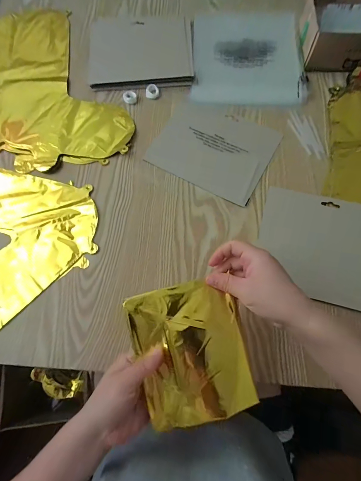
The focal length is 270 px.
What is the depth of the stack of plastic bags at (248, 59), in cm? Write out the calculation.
Opposite edges: (193, 59), (301, 59)
Real size: about 21.3 cm
Apparent size = 301 - 193 = 108 px
Depth = focal length * real size / apparent size = 270 * 21.3 / 108 = 53.2 cm
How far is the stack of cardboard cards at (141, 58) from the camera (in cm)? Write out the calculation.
Opposite edges: (89, 55), (192, 51)
Real size: about 20.6 cm
Apparent size = sqrt((192 - 89)^2 + (55 - 51)^2) = 103 px
Depth = focal length * real size / apparent size = 270 * 20.6 / 103 = 54.0 cm
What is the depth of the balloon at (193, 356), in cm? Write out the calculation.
Opposite edges: (179, 284), (211, 422)
Real size: about 15.5 cm
Apparent size = sqrt((211 - 179)^2 + (422 - 284)^2) = 142 px
Depth = focal length * real size / apparent size = 270 * 15.5 / 142 = 29.5 cm
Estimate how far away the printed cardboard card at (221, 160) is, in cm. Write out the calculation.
Opposite edges: (166, 124), (263, 171)
Real size: about 18.8 cm
Apparent size = sqrt((263 - 166)^2 + (171 - 124)^2) = 108 px
Depth = focal length * real size / apparent size = 270 * 18.8 / 108 = 47.0 cm
